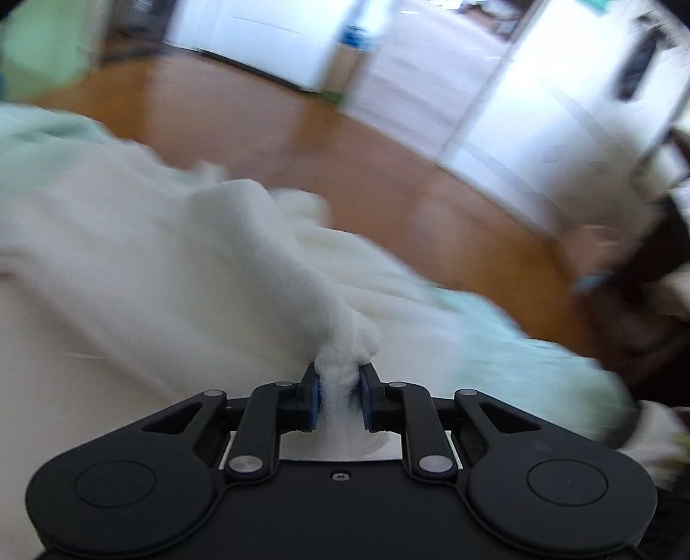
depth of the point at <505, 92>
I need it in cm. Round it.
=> ~90 centimeters
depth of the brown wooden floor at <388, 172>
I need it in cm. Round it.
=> ~87 centimeters
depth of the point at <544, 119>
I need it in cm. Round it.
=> ~90 centimeters
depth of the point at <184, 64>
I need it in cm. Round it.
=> ~94 centimeters
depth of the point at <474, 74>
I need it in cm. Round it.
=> ~89 centimeters
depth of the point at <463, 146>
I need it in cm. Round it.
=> ~109 centimeters
